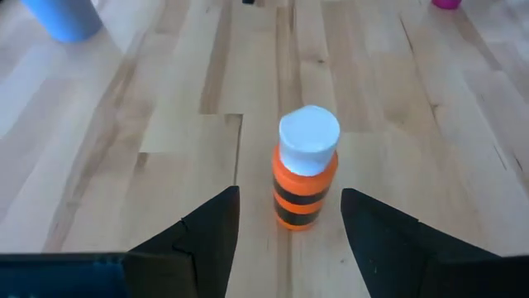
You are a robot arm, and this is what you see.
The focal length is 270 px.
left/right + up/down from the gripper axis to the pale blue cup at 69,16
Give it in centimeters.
23.5 cm to the left; 9.6 cm up
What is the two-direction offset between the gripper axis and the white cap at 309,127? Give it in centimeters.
0.8 cm to the right; 2.5 cm up
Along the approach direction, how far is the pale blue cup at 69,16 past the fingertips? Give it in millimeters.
236 mm
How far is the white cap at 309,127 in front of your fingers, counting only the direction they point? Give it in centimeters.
1.7 cm
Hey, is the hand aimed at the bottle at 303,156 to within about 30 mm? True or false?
true
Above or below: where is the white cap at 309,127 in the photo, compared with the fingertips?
above
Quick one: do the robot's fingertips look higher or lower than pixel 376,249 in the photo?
higher
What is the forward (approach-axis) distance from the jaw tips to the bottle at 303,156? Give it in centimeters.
1.0 cm
